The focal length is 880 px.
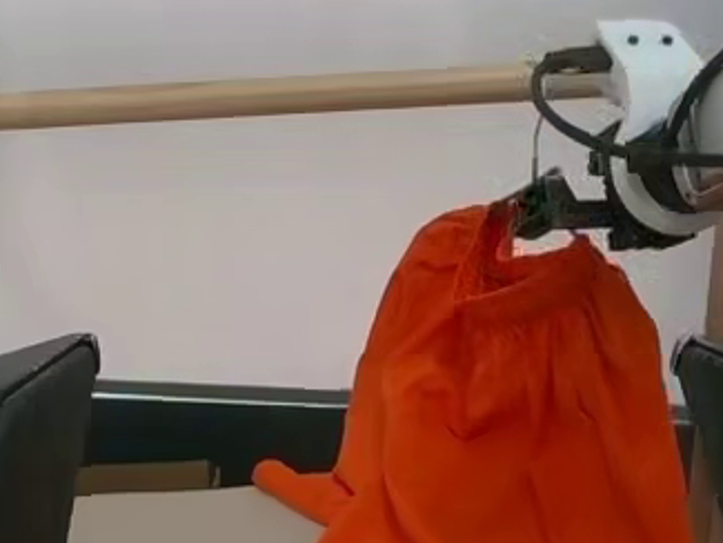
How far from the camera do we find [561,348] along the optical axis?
552 mm

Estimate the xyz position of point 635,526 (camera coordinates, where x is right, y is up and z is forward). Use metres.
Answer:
(0.161, -0.151, 0.525)

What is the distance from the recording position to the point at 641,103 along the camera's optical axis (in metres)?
0.424

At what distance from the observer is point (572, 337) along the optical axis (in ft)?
1.806

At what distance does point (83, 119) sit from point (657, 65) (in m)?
0.405

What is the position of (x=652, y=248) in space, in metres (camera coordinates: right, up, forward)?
(0.156, 0.013, 0.488)

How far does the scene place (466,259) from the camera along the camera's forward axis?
568mm

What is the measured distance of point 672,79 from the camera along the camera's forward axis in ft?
1.388

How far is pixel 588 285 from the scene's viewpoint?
54.1 centimetres

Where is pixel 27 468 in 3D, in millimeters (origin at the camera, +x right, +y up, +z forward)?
(-31, -18, 78)

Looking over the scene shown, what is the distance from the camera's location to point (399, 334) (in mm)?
603

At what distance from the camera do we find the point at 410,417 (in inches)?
22.29

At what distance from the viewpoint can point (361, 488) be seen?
0.586 metres

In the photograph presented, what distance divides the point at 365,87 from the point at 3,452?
0.557 m

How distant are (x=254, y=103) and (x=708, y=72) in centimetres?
32.6

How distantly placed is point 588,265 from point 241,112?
264 millimetres
